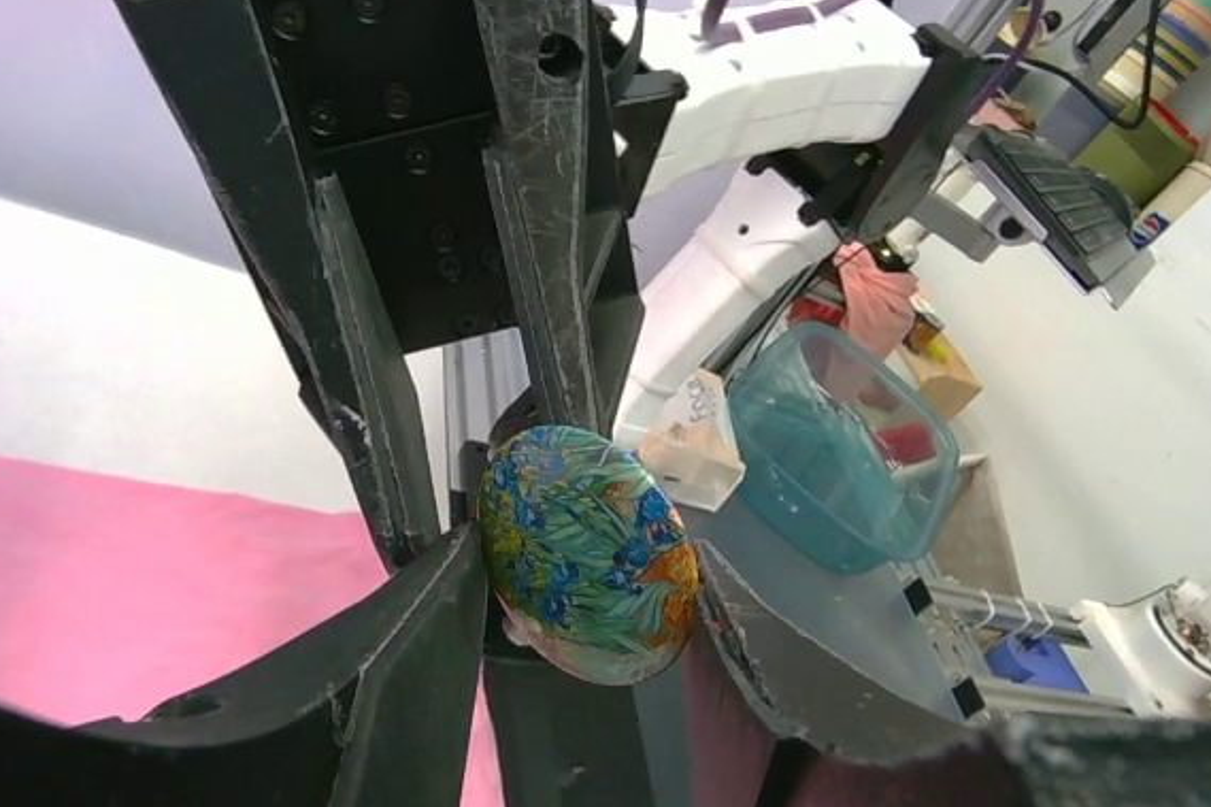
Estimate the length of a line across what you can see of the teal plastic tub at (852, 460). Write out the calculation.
Real span ≈ 26.0 cm
Opposite edges: (742, 372), (933, 535)
Span in the image = √((933 − 742)² + (535 − 372)²) = 251 px
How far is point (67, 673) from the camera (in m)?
0.43
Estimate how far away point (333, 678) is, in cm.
8.3
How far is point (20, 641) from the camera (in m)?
0.43
